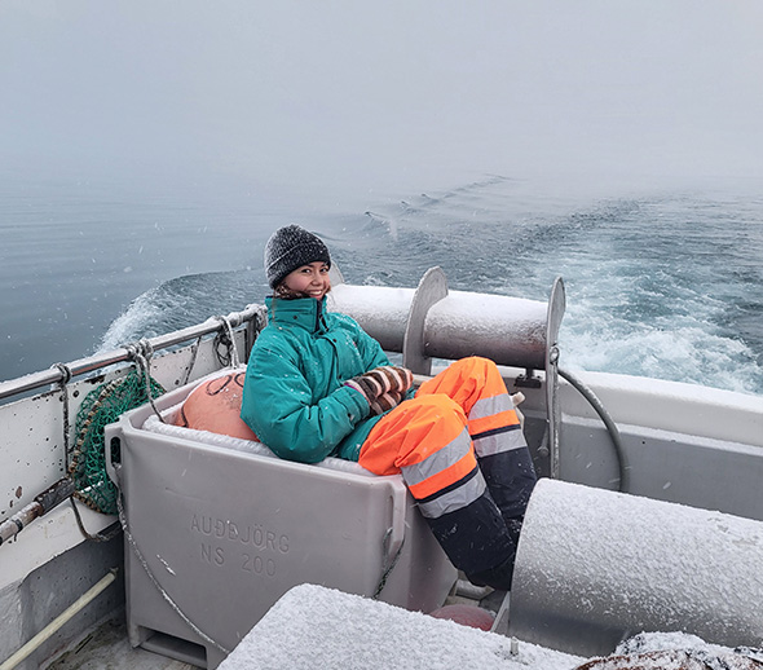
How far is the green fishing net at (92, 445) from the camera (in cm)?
173.3
